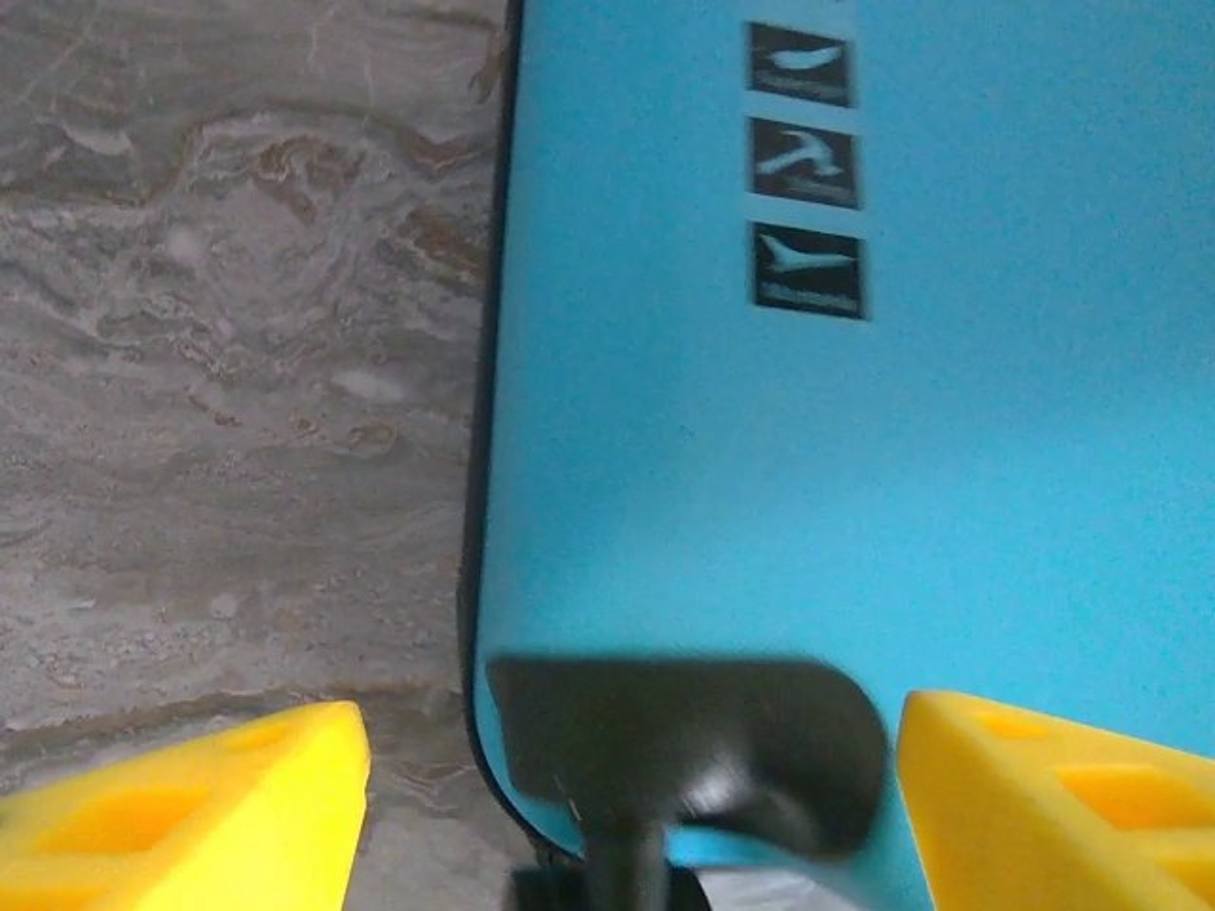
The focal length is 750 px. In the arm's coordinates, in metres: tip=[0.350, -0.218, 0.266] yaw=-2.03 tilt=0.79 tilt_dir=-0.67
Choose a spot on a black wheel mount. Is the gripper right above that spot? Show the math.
Black wheel mount: pixel (684, 729)
Spot straight below the gripper: (583, 729)
Offset right in the picture ≈ 0.018 m
Offset up in the picture ≈ 0.000 m
Picture right, in the arm's axes = (cos(yaw), sin(yaw)) = (cos(-2.03), sin(-2.03)) = (-0.443, -0.896)
Picture up, in the arm's axes = (-sin(yaw), cos(yaw)) = (0.896, -0.443)
Move = offset right * picture right + offset up * picture up = 0.018 * (-0.443, -0.896) + 0.000 * (0.896, -0.443) = (-0.008, -0.016) m
Target = tip + move = (0.350, -0.218) + (-0.008, -0.016) = (0.342, -0.234) m
Distance to move = sqrt((-0.008)^2 + (-0.016)^2) = 0.018 m
Lined up (within 0.02 m)? 0.018 < 0.02, so yes
